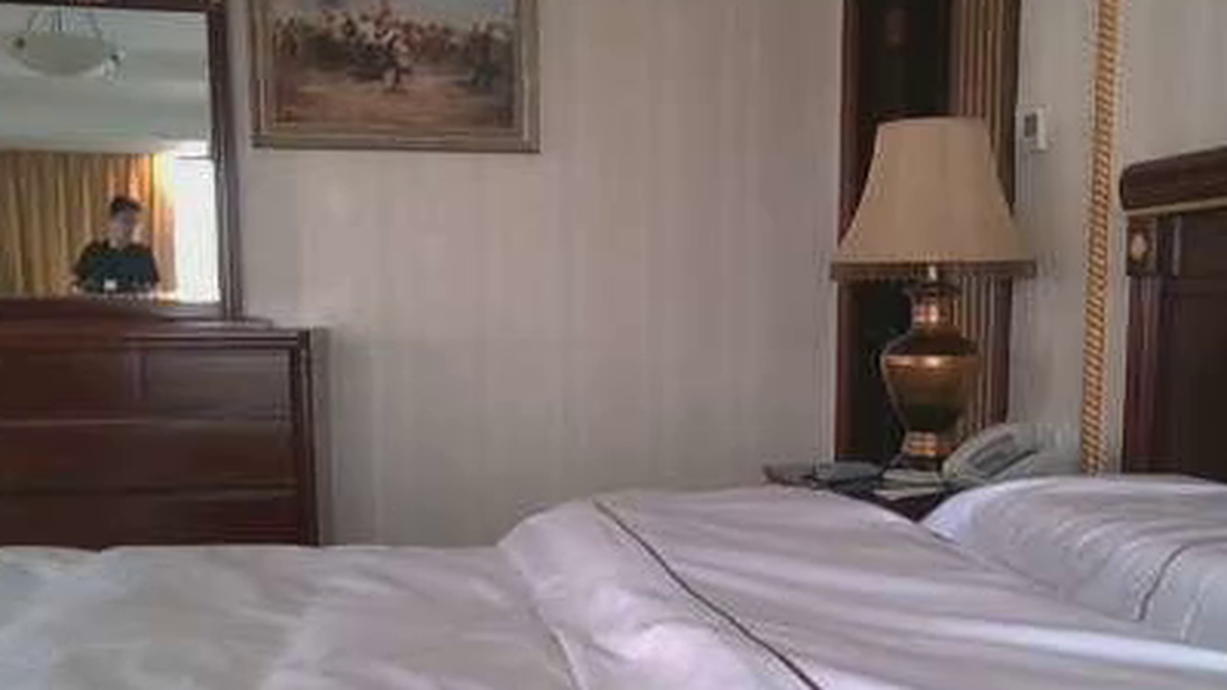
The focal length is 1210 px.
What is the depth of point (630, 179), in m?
3.60
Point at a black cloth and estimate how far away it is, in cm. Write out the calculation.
Pixel: (108, 271)
Edges: (75, 266), (154, 266)
Size in pixels = 154 - 75 = 79 px
True size ≈ 20.7 cm
Depth = focal length · true size / size in pixels = 1210 · 20.7 / 79 = 317.1 cm
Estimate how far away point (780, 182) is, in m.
3.71
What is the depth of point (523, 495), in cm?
363.6
